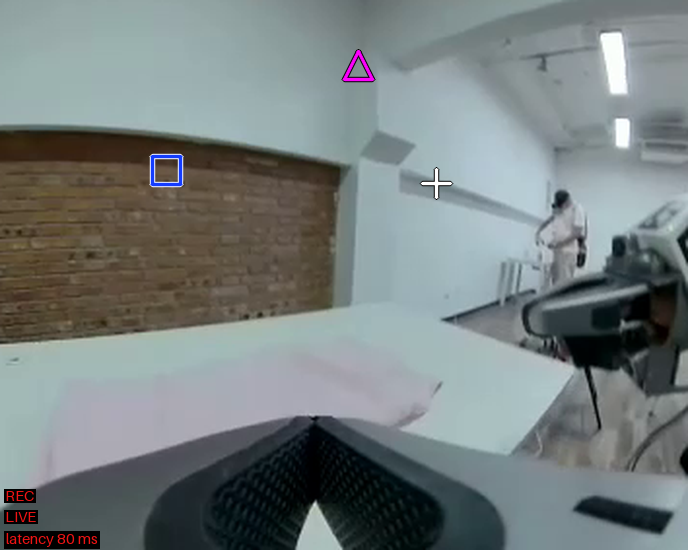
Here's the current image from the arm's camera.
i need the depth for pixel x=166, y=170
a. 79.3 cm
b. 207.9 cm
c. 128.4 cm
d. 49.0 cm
c
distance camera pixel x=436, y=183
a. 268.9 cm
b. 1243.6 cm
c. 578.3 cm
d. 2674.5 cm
a
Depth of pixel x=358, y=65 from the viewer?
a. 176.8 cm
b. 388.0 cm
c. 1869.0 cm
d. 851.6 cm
a
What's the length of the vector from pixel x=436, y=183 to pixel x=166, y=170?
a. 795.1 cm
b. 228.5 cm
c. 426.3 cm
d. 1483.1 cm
b
